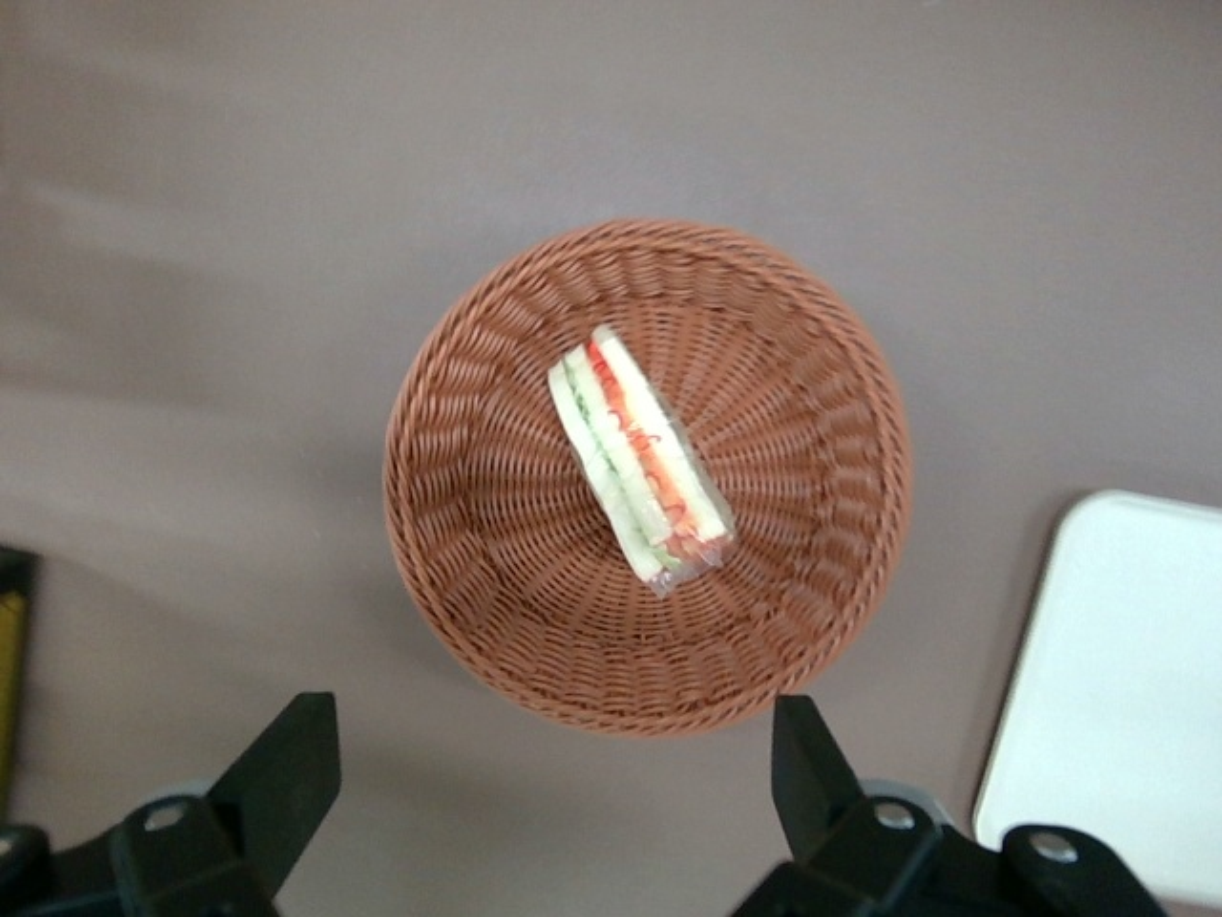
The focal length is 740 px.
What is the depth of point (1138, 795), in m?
0.505
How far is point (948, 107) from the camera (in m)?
0.434
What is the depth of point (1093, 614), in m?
0.484
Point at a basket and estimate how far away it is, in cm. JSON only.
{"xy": [774, 377], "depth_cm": 44.4}
